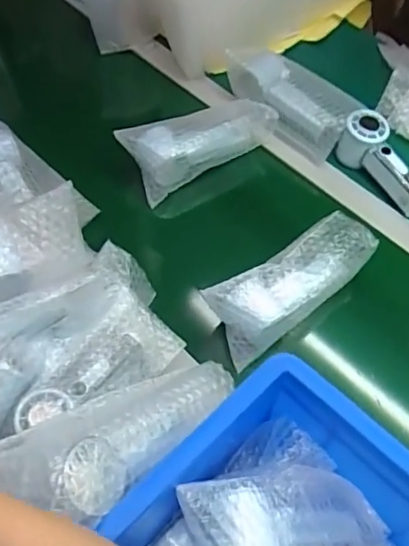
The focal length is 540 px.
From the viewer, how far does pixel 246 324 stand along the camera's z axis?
0.571 meters

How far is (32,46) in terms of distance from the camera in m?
1.202

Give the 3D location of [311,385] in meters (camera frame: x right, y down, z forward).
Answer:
(0.084, 0.088, 0.415)

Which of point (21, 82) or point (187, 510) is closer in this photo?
point (187, 510)

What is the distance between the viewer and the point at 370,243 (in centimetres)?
62.1

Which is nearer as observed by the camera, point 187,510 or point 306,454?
point 187,510

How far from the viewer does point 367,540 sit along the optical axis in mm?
454

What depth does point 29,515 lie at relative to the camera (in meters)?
0.243

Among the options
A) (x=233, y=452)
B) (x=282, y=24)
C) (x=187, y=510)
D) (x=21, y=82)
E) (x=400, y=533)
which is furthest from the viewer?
(x=21, y=82)

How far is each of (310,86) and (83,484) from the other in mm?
617

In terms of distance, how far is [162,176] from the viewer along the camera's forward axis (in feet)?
2.323

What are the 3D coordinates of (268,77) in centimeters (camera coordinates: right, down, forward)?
(9.0, -27.3, 77.7)

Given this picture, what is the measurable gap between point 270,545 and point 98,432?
155 millimetres

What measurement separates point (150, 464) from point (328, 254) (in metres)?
0.328

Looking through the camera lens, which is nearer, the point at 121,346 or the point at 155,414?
the point at 155,414

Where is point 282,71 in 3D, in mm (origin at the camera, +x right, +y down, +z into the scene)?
(110, -284, 784)

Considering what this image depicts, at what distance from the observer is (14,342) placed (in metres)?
0.503

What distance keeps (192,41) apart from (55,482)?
0.741 meters

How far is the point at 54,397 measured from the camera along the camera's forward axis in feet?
1.652

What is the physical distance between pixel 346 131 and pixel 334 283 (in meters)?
0.234

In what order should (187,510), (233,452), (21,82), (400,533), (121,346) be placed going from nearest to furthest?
(187,510), (400,533), (233,452), (121,346), (21,82)

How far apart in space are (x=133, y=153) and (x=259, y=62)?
0.241m

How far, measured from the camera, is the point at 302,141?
77.1 centimetres
